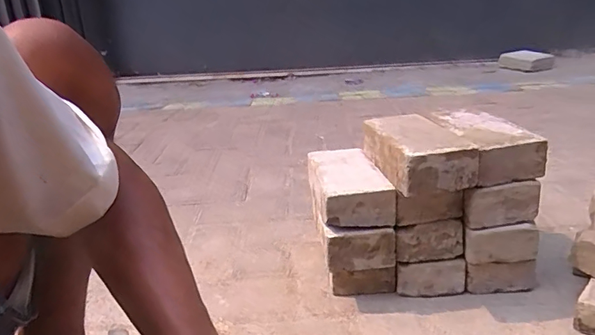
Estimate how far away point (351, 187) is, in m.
0.720
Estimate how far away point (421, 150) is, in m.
0.679
